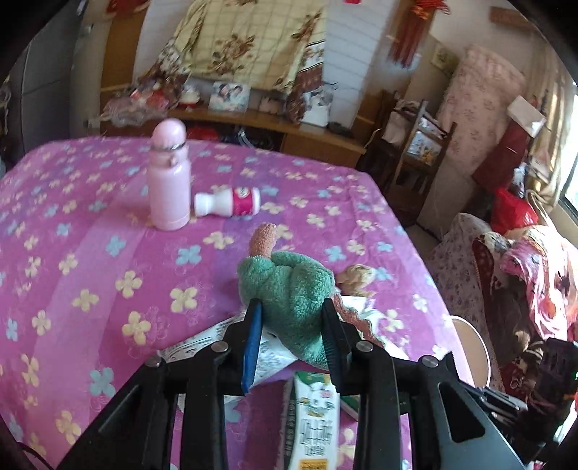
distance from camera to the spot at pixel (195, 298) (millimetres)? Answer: Roughly 255 mm.
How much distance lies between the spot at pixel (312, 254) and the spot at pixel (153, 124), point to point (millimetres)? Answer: I get 1303 mm.
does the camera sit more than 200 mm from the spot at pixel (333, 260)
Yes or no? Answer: yes
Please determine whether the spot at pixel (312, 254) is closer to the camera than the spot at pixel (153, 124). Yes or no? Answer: yes
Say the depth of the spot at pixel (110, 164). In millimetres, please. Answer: The depth is 416 mm.
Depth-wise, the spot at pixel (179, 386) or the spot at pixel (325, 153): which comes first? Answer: That's the spot at pixel (179, 386).
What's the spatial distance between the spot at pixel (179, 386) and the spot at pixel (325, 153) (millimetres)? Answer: Close to 1491 mm.
